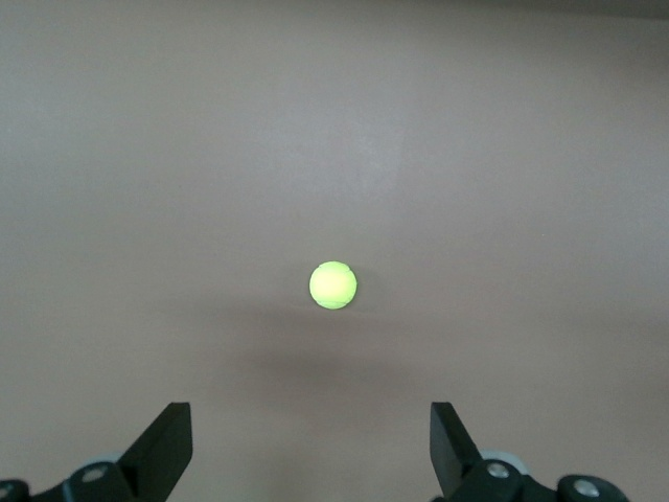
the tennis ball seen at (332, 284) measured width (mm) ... 65
